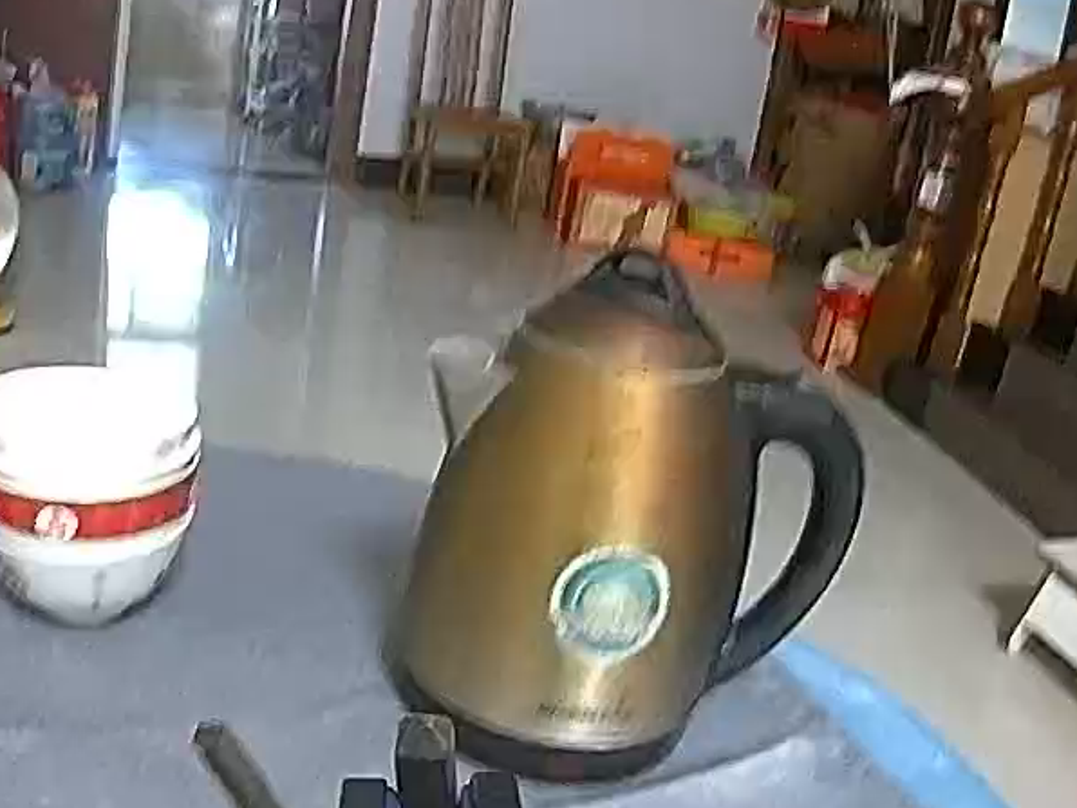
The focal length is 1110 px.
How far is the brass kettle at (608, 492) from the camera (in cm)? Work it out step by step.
Real size ≈ 21.3 cm
Opposite edges: (417, 705), (728, 360)
Size in the image = sqrt((728 - 417)^2 + (705 - 360)^2) = 464 px
Depth = focal length * real size / size in the image = 1110 * 21.3 / 464 = 51.0 cm
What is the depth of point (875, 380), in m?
3.146
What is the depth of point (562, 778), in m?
0.504
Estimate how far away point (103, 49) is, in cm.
406.7
